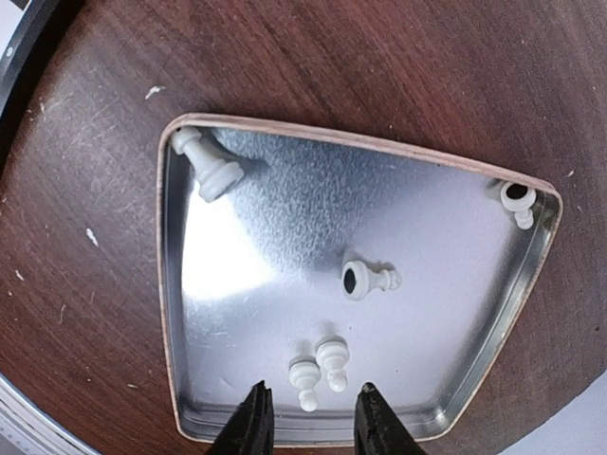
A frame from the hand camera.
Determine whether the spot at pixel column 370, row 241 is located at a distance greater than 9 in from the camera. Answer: No.
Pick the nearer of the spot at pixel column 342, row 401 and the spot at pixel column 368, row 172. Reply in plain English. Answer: When the spot at pixel column 342, row 401 and the spot at pixel column 368, row 172 are compared by distance to the camera, the closer is the spot at pixel column 368, row 172.
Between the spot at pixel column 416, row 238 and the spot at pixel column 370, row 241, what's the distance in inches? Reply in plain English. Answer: In the real scene, the spot at pixel column 416, row 238 and the spot at pixel column 370, row 241 are separated by 0.8 in, point to point.
